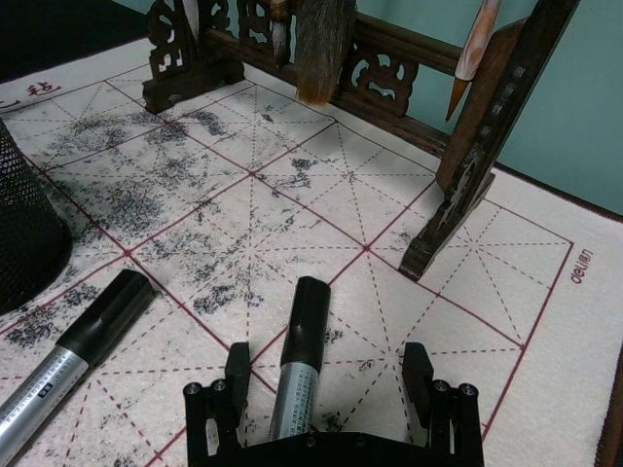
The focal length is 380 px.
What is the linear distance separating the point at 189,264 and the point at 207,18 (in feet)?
0.65

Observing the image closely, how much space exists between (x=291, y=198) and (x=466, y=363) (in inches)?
5.72

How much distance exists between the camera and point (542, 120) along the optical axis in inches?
11.11

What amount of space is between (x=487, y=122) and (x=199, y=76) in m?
0.25

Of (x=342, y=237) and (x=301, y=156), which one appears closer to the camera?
(x=342, y=237)

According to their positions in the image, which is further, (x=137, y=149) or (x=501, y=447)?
(x=137, y=149)

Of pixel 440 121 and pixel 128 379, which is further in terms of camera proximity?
pixel 440 121

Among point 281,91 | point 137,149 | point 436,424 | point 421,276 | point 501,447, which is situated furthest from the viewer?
point 281,91

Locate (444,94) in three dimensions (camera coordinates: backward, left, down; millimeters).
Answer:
(-318, -113, -116)

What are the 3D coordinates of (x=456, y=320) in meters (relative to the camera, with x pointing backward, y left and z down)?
(-0.205, -0.079, 0.047)

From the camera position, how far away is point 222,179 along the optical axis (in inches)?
10.64

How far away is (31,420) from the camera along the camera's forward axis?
15.0 cm

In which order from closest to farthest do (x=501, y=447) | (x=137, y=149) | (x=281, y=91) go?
(x=501, y=447), (x=137, y=149), (x=281, y=91)

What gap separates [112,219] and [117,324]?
0.09 metres

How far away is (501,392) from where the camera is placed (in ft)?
0.59

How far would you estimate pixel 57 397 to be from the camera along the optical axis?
158mm

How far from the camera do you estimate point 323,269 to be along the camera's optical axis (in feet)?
0.73

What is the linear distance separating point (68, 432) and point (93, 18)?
0.47 metres

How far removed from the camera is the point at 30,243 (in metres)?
0.19

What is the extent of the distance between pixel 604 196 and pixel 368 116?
0.643ft

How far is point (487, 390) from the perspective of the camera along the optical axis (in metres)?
0.18

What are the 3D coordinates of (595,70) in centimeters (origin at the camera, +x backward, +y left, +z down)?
(-24.9, -18.7, -10.7)

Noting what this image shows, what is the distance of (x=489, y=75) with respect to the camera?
0.582 feet
